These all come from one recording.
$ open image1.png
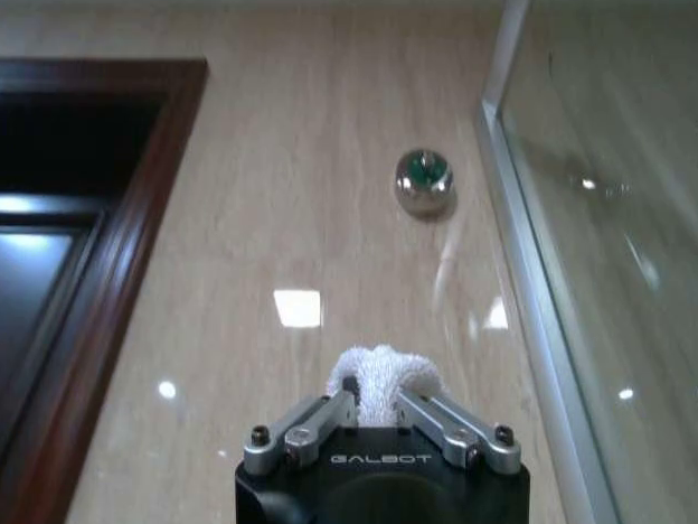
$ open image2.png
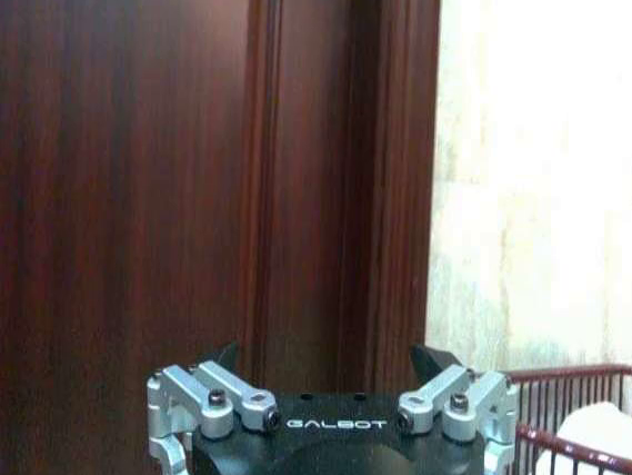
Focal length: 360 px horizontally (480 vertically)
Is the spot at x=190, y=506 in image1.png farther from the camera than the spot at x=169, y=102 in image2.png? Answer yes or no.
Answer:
no
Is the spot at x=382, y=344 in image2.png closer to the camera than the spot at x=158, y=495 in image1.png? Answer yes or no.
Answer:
no
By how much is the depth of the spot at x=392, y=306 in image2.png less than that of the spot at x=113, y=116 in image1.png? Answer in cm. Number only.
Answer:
7.8
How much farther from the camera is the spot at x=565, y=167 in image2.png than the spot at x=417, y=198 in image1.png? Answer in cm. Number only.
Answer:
10.3
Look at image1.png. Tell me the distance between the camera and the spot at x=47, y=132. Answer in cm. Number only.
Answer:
54.7
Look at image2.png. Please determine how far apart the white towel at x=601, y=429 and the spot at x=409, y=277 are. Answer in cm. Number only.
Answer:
31.1
